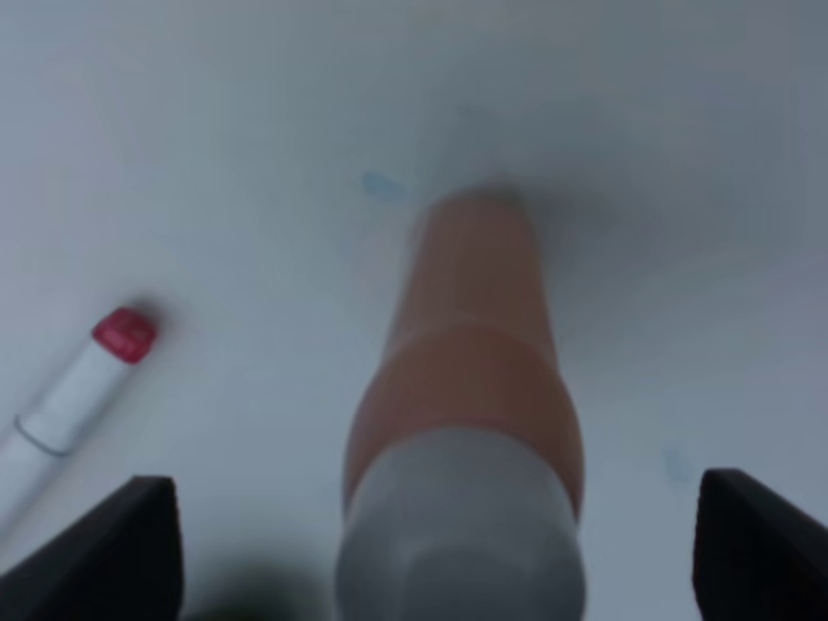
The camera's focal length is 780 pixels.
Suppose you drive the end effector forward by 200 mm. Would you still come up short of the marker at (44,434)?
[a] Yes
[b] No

b

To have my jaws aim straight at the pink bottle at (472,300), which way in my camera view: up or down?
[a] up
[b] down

a

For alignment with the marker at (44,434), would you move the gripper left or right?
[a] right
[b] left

b

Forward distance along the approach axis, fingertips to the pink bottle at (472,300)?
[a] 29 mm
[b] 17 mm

a

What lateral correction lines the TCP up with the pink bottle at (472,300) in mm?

6 mm right

